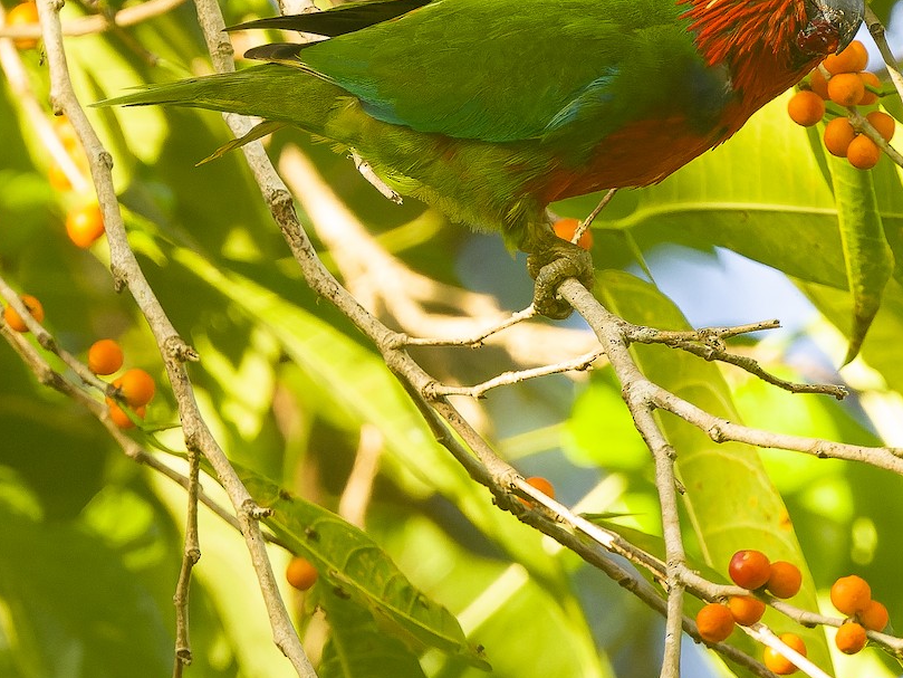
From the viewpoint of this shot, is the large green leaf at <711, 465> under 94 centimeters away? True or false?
true
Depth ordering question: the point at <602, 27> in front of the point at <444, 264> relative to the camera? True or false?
true
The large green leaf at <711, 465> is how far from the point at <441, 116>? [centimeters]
11.0 centimeters
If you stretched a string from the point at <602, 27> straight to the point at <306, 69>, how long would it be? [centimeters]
7.5 centimeters
